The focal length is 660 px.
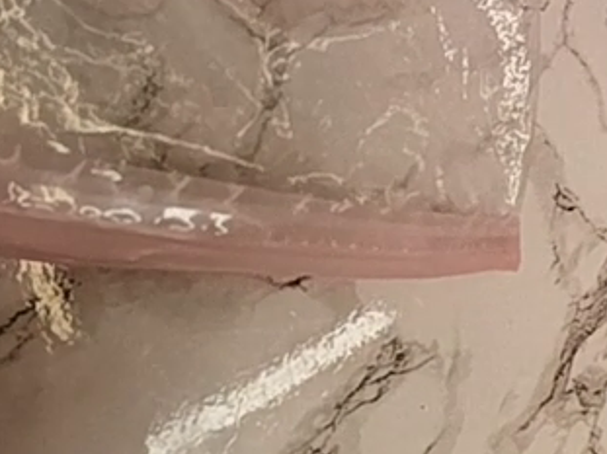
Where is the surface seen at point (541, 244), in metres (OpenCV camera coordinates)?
(0.081, 0.007, 0.215)

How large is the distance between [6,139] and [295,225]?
7.4 cm

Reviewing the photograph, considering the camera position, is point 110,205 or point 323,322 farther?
point 323,322

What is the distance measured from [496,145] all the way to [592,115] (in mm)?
57

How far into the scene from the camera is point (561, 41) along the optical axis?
22.5cm

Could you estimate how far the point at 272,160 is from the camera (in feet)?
0.542

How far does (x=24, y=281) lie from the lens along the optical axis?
0.135 meters

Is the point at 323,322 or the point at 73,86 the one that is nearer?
the point at 73,86

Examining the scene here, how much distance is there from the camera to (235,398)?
160 millimetres

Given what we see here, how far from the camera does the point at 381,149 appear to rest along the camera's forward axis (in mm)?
182

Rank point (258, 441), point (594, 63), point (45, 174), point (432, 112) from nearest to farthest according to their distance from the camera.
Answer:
point (45, 174), point (258, 441), point (432, 112), point (594, 63)

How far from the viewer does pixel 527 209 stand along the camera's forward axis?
21.2 cm

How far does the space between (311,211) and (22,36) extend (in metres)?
0.084

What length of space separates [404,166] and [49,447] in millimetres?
120

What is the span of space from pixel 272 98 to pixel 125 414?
0.086 meters

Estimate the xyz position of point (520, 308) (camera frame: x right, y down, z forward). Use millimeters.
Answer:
(72, 27, 210)

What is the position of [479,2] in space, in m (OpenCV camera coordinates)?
(0.059, -0.072, 0.204)

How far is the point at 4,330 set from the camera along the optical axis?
133 mm

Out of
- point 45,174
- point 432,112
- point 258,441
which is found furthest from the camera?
point 432,112

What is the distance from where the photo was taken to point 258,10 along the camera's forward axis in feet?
0.539

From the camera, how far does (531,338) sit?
0.212 meters

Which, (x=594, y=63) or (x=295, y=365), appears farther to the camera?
(x=594, y=63)

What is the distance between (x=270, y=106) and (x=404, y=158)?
4.4cm
